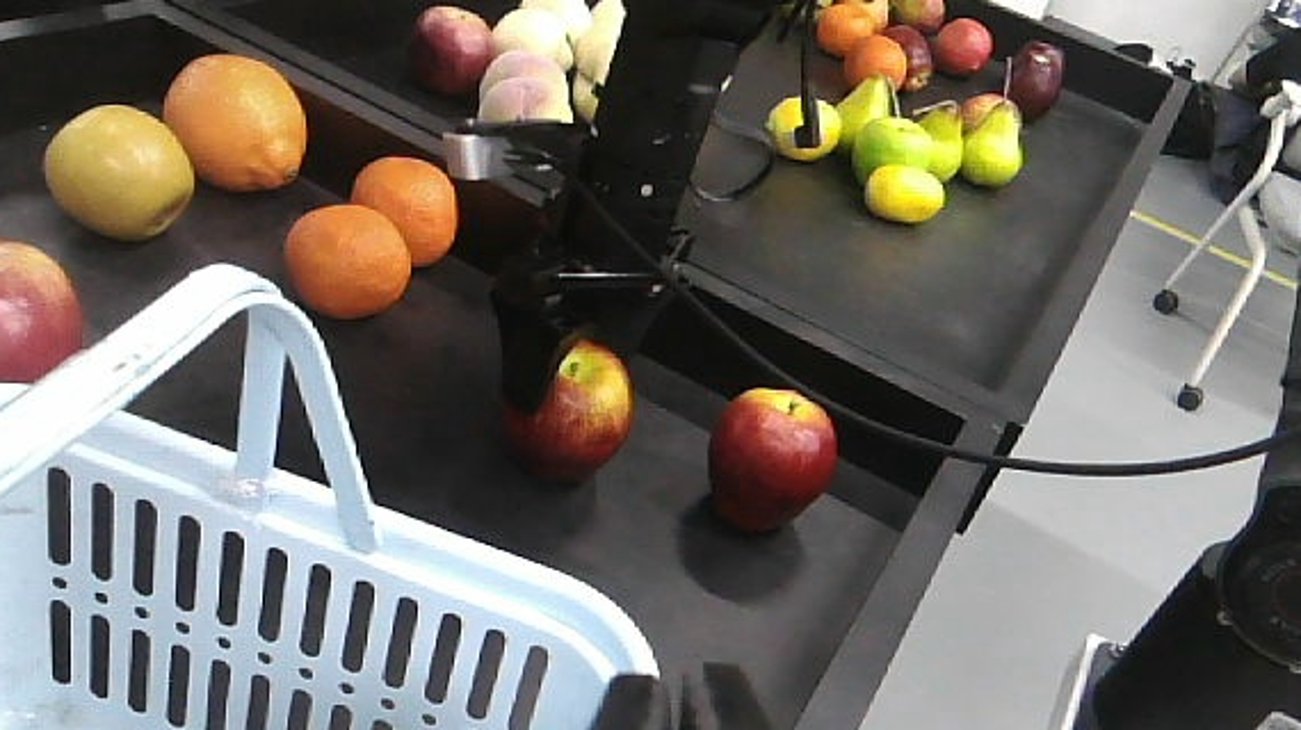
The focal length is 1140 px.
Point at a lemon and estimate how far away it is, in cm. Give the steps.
Pixel: (117, 169)
Edges: (74, 217), (165, 127)
Apparent span = √((165 − 74)² + (217 − 127)²) = 128 px
Real span ≈ 7.9 cm
Distance from the camera = focal length × real span ÷ apparent span = 1140 × 7.9 ÷ 128 = 70.4 cm
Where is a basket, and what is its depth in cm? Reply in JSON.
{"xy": [238, 660], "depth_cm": 44.3}
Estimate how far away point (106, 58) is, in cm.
86.1
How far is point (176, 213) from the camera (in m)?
0.751
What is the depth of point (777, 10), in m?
0.523
